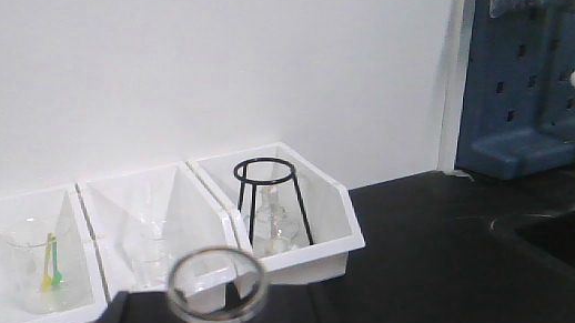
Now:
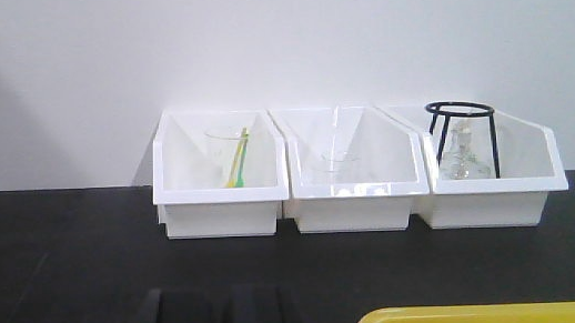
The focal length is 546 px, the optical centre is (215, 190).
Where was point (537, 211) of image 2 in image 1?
[342, 266]
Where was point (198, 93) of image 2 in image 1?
out of view
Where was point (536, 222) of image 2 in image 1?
[343, 273]
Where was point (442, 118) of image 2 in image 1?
[249, 187]
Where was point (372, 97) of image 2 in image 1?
[183, 152]
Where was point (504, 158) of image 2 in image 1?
[310, 208]
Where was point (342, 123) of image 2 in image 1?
[157, 184]
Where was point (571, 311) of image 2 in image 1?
out of view
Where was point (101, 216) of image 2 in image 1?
out of view
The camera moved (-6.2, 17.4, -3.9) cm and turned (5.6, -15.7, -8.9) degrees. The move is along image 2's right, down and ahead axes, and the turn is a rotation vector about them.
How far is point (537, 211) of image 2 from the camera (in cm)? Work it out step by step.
In image 1: (342, 266)
Lens distortion: small
Without the rotation = (342, 266) rotated by (-5.6, 15.7, 8.9) degrees = (499, 367)
Shift in y = 367 − 211 = 156 px
Pixels from centre = 367 − 190 = 177 px
Depth = (focal length × move down − pixels from centre × move ahead) / shift = (546 × 17.4 − 177 × (-3.9)) / 156 = (9500.4 − (-690.3)) / 156 = 10190.7 / 156 = 65.3 cm
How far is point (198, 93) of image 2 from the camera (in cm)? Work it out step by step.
In image 1: out of view, so can't triangulate
Depth by eye ≈ 81.7 cm
